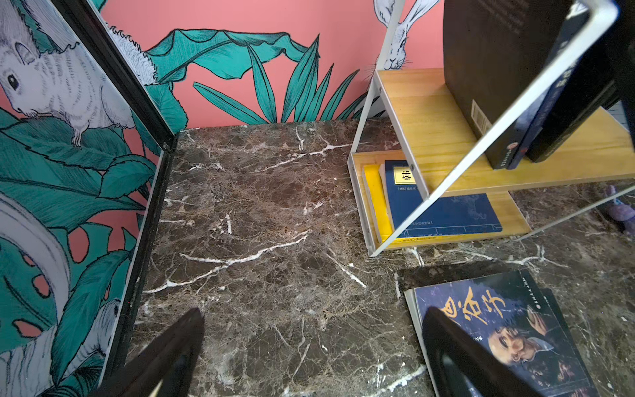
Q1. What's the horizontal offset of the blue book at <459, 214> from the tool tip in this view? Roughly is fine.
A1. 25 cm right

Q2. How far must the jaws travel forward to reach the level of the blue book at <459, 214>? Roughly is fine.
A2. 26 cm

